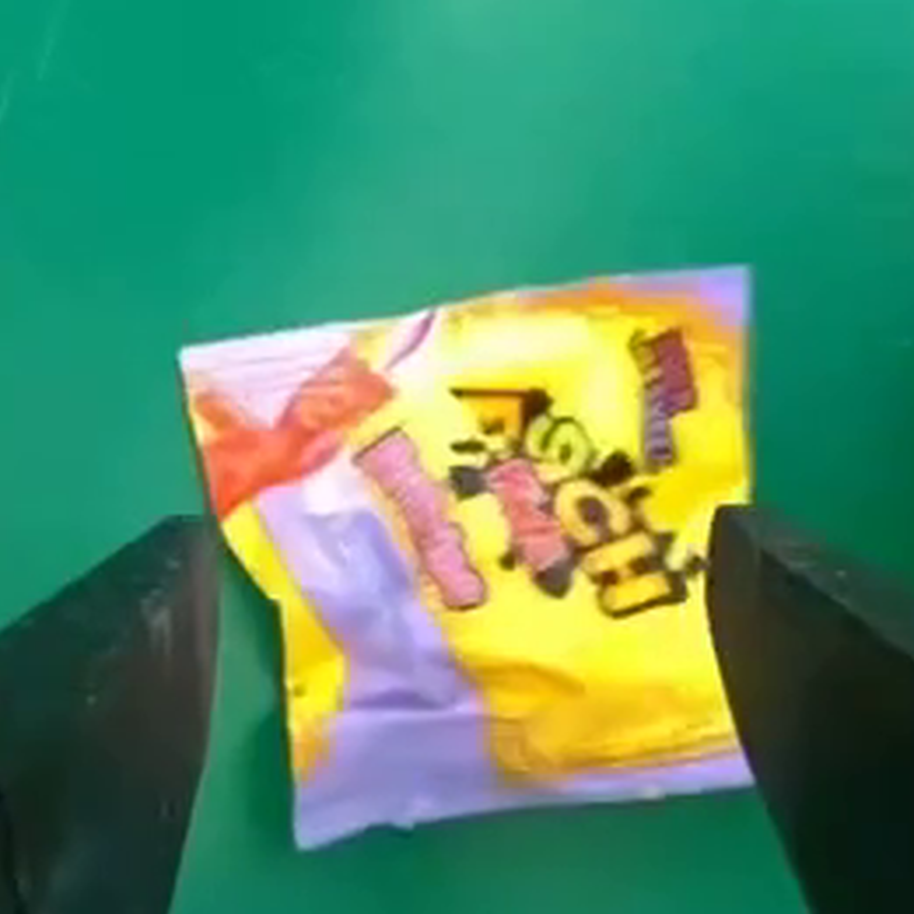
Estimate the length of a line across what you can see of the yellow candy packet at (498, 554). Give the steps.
Actual size ≈ 6.6 cm
Edge pixels: (462, 301), (534, 804)
Apparent size = √((534 - 462)² + (804 - 301)²) = 508 px
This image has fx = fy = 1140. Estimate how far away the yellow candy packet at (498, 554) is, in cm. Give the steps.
Distance from the camera = focal length · actual size / apparent size = 1140 · 6.6 / 508 = 14.8 cm
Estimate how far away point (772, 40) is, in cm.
19.9
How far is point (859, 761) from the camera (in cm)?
7.8
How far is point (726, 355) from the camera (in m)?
0.150
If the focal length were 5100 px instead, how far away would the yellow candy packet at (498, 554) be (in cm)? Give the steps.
Distance from the camera = focal length · actual size / apparent size = 5100 · 6.6 / 508 = 66.3 cm
